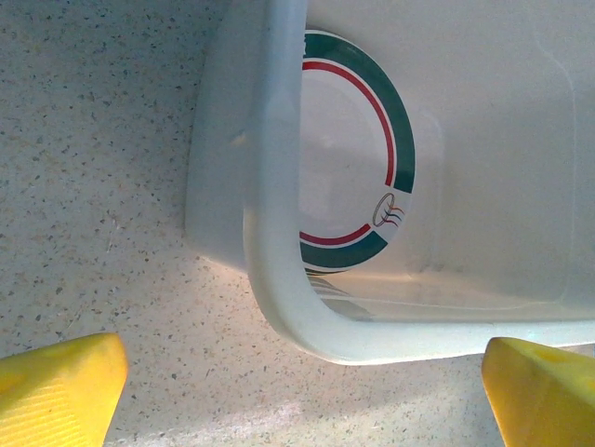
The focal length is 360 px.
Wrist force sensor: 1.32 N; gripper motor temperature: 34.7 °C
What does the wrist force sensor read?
The wrist force sensor reads 1.32 N.
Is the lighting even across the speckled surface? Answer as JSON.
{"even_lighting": false}
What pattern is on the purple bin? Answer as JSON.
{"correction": "The bin is not purple; it is whitish and looks plain."}
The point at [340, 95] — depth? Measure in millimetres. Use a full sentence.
The estimated depth of the point at [340, 95] from the camera is 293 mm.
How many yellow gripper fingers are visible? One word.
Two
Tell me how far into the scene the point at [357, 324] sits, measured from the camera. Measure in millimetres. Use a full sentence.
The distance from the camera to the point at [357, 324] is 119 mm.
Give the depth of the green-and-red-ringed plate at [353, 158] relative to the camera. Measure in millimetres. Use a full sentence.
The distance from the camera to the green-and-red-ringed plate at [353, 158] comes out to 301 mm.
